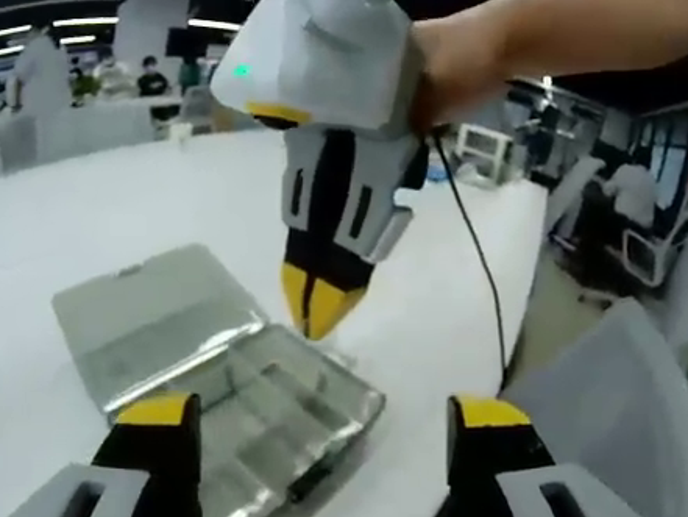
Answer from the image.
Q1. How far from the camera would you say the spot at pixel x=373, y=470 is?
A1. Maybe 21.4 cm.

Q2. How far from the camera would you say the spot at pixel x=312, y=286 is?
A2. Maybe 19.2 cm.

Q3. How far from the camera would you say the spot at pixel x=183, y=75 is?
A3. Maybe 299.6 cm.

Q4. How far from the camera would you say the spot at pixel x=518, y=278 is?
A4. Maybe 53.2 cm.

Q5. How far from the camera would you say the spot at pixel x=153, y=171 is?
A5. Maybe 72.2 cm.

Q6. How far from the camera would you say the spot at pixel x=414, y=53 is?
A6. Maybe 12.9 cm.

